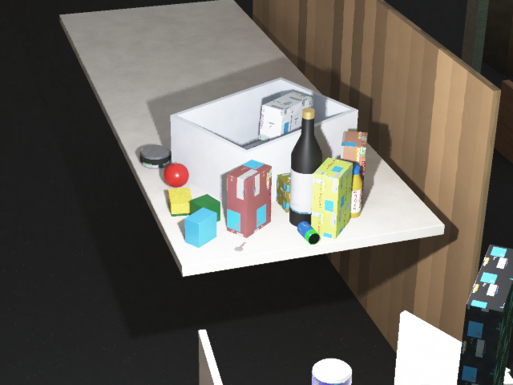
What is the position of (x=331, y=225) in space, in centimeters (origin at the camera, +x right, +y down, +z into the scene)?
(18.1, 8.0, 265.0)

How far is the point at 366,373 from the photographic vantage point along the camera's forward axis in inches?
129.62

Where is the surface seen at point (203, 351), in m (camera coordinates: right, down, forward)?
(-0.100, 0.302, 2.081)

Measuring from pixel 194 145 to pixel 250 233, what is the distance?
0.318 m

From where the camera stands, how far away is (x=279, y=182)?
109.57 inches

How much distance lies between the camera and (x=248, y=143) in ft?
10.199

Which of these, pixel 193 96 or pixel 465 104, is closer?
pixel 465 104

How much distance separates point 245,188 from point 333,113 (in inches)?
19.54

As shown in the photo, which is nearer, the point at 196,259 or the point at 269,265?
the point at 196,259

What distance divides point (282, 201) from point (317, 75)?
103.5 centimetres

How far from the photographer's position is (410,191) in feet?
9.465

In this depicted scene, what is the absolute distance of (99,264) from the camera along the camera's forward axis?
3814mm

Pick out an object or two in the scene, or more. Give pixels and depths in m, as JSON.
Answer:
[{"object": "sponge", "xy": [179, 201], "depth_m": 2.749}]

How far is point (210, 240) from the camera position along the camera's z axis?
264.7cm

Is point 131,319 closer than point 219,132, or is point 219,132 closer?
point 219,132

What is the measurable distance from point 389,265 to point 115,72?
1089 millimetres

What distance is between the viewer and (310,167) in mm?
2630

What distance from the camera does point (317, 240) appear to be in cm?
263.6
